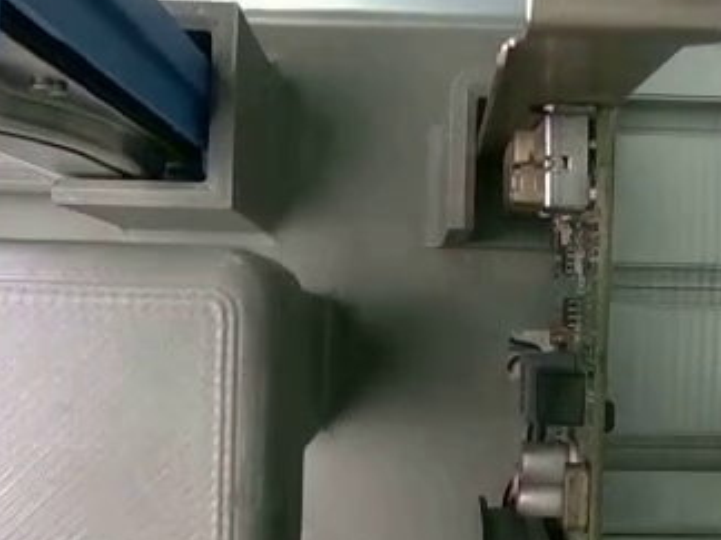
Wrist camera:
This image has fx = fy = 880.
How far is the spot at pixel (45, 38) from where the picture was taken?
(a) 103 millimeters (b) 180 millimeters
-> a
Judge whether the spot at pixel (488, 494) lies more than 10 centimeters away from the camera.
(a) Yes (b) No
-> a
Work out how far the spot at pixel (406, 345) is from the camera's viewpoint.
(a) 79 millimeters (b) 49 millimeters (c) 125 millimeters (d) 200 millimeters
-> d
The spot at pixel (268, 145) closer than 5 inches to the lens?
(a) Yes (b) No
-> b
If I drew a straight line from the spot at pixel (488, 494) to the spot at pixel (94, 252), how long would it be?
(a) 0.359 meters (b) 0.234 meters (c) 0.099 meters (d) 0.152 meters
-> d
